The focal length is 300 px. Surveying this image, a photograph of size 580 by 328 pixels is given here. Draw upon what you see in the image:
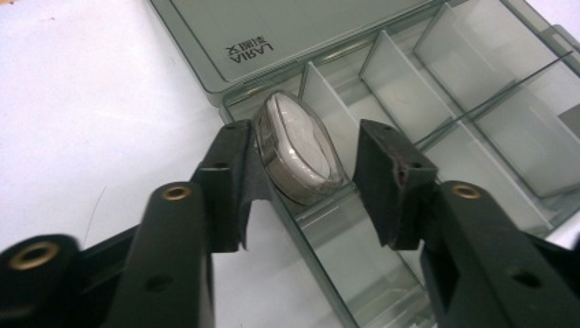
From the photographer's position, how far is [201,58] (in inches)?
6.82

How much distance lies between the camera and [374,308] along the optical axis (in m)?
0.151

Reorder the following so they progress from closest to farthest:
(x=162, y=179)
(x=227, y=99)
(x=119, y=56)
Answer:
1. (x=227, y=99)
2. (x=162, y=179)
3. (x=119, y=56)

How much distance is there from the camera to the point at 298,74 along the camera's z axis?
6.17 inches

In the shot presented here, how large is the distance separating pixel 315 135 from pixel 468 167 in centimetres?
8.3

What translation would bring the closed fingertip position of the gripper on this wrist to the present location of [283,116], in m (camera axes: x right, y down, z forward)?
(-0.008, -0.017, 0.031)

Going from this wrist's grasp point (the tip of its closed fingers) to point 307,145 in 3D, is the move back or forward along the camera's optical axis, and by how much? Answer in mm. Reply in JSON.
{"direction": "forward", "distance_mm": 26}

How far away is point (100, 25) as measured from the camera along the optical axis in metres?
0.196

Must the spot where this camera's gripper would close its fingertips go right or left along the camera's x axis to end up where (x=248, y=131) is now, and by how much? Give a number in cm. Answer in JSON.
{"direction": "left", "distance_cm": 2.0}

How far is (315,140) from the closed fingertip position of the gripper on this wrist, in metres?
0.033

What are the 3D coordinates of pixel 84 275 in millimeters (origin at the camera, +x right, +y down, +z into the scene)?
(-44, 24, 63)

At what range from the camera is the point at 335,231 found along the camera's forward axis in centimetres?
16.2

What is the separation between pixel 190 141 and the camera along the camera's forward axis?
174 mm

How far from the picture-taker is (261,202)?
165 millimetres

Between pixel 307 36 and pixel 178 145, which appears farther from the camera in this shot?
pixel 307 36

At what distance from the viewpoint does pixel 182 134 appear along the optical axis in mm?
175

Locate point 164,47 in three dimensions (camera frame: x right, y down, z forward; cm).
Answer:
(-8.3, -7.8, 19.5)

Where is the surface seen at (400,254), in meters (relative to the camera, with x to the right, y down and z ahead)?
(0.060, 0.049, 0.161)

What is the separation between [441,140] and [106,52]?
0.211 metres

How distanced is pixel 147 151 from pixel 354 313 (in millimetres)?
143

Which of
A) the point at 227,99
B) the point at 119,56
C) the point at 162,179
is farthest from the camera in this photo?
the point at 119,56

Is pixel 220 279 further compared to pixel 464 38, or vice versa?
pixel 464 38

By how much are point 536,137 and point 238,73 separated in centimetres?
17.1

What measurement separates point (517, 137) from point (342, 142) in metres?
0.108

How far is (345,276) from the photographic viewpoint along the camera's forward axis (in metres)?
0.154

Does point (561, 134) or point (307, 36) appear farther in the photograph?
point (307, 36)

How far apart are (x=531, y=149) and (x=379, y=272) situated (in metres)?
0.114
